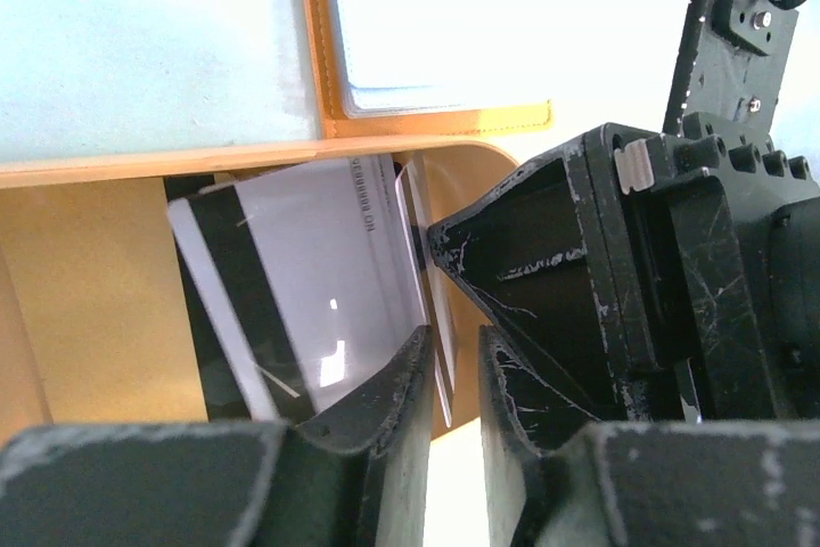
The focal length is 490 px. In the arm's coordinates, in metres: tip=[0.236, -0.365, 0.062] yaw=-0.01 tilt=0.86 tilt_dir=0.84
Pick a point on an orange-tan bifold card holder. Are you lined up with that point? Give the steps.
Orange-tan bifold card holder: at (499, 120)
Where the gripper would land if it went straight down: (389, 299)
Error right in the picture ≈ 0.055 m
Error up in the picture ≈ 0.065 m
Picture right, in the arm's axes = (cos(yaw), sin(yaw)) = (cos(-0.01), sin(-0.01)) = (1.000, -0.010)
Picture up, in the arm's axes = (-sin(yaw), cos(yaw)) = (0.010, 1.000)
Move = error right × picture right + error up × picture up = 0.055 × (1.000, -0.010) + 0.065 × (0.010, 1.000) = (0.056, 0.064) m
Target = tip + move = (0.236, -0.365) + (0.056, 0.064) = (0.292, -0.301) m
Distance to move = √(0.056² + 0.064²) = 0.085 m
Lined up (within 0.02 m)? 0.085 ≥ 0.02, so no
